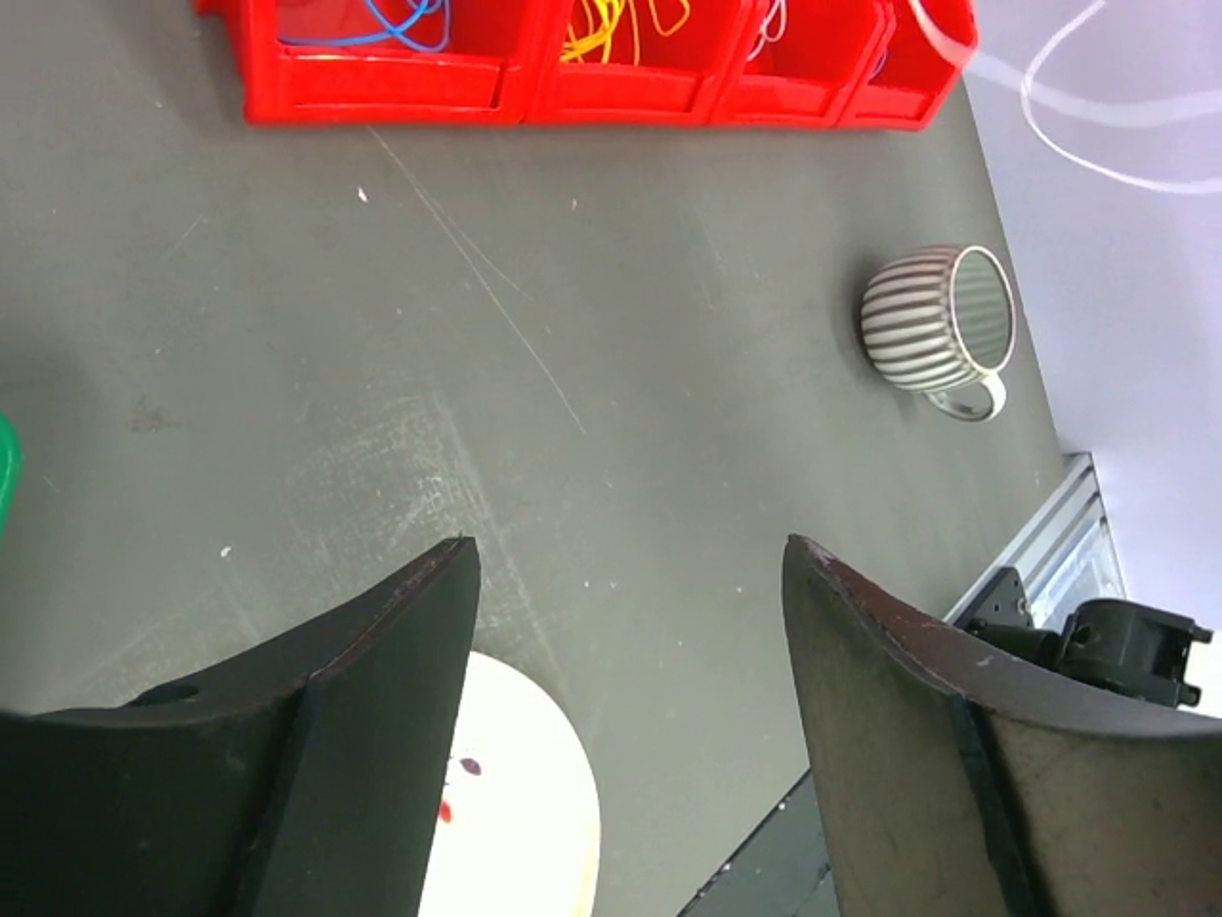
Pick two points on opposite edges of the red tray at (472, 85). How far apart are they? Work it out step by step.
Real size ≈ 12.1 cm
Edges: (239, 62), (539, 62)
Size in the image = 539 − 239 = 300 px
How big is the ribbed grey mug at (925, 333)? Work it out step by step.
Real size ≈ 11.1 cm
Edges: (862, 333), (1014, 333)
Size in the image = 1014 − 862 = 152 px
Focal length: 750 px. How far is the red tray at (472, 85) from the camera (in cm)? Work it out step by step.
Depth = focal length × real size ÷ size in the image = 750 × 12.1 ÷ 300 = 30.2 cm
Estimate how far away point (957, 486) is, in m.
0.610
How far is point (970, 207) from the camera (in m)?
0.656
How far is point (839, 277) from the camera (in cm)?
52.8
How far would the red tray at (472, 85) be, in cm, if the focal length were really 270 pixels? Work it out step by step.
Depth = focal length × real size ÷ size in the image = 270 × 12.1 ÷ 300 = 10.9 cm
